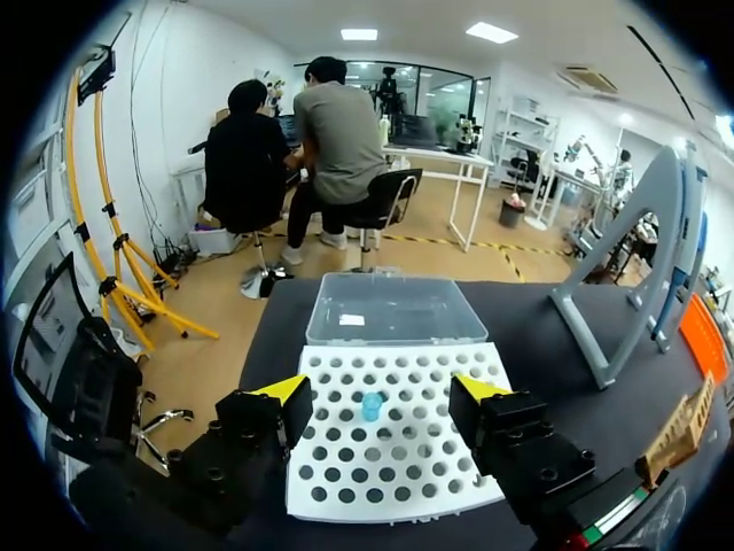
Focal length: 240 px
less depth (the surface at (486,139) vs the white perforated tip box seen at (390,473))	The white perforated tip box seen at (390,473).
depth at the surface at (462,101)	4.0 m.
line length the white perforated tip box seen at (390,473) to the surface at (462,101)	6.1 m.
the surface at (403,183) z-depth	0.9 m.
